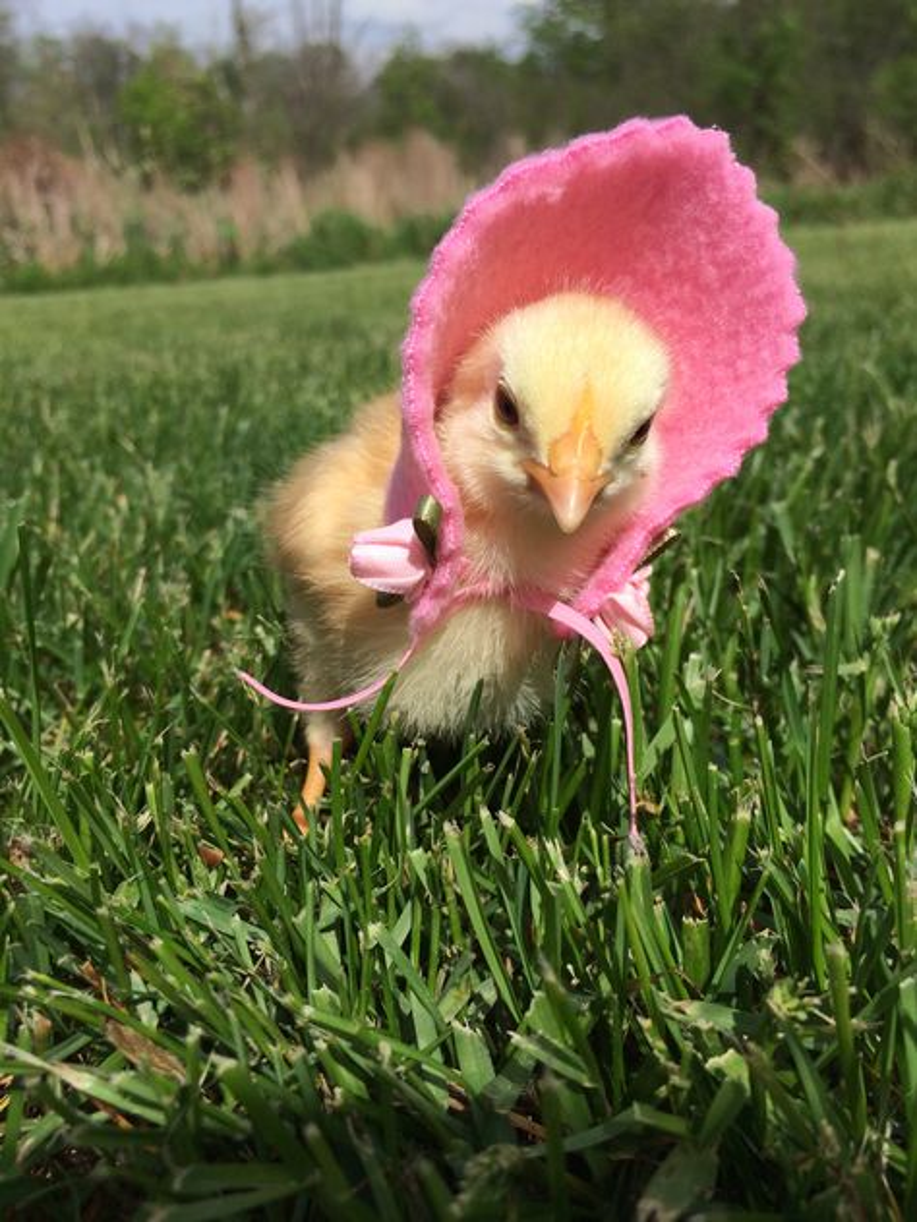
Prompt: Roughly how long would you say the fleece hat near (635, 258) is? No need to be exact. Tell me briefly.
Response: Probably 9cm.

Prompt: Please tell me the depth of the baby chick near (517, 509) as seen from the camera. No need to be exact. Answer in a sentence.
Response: The depth is 26cm.

